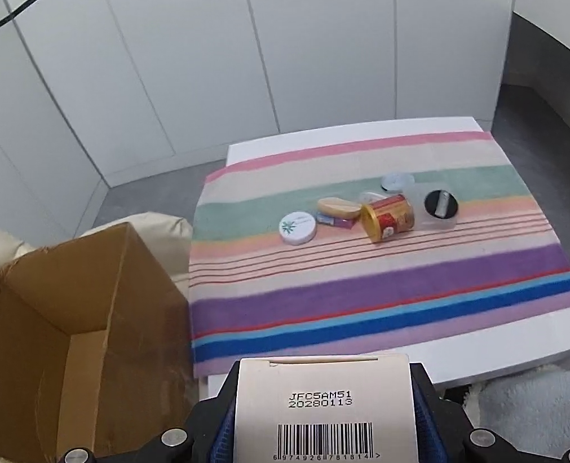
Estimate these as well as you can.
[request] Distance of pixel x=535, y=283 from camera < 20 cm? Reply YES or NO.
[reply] NO.
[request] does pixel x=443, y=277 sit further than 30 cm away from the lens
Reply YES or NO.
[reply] YES.
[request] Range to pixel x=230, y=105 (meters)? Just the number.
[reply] 1.280
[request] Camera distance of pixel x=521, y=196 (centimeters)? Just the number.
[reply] 50.3
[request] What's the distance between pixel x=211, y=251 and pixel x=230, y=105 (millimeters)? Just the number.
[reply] 909
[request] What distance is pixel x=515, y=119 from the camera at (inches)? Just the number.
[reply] 53.6
